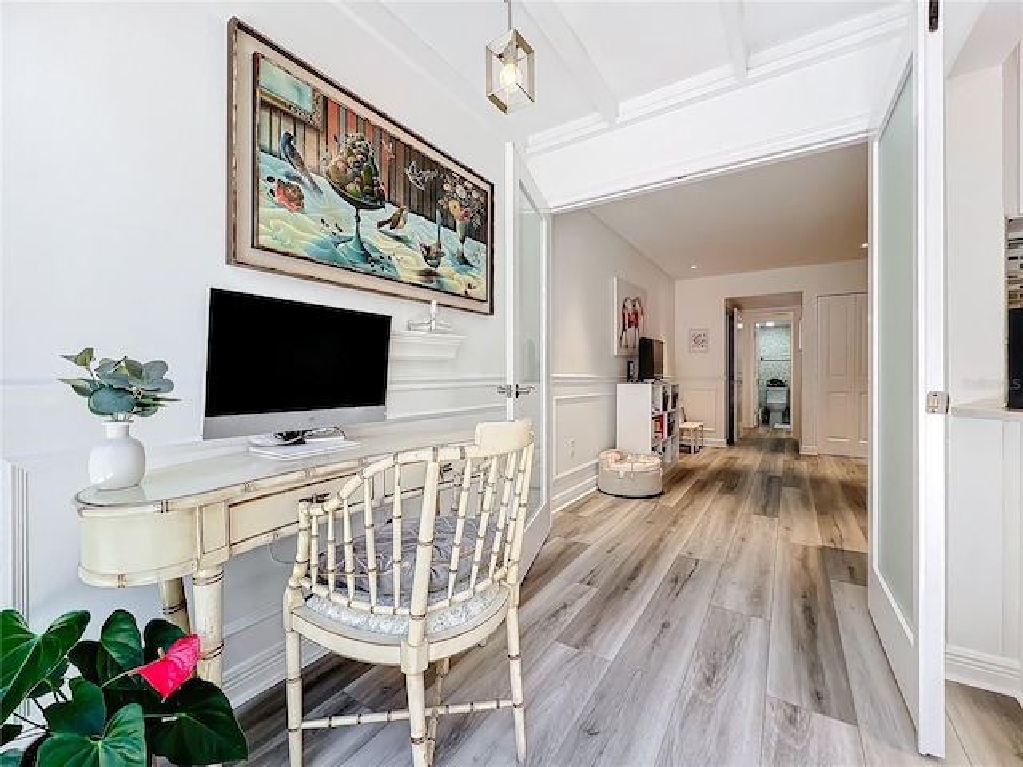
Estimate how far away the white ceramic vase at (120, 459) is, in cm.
95.3
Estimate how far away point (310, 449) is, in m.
1.346
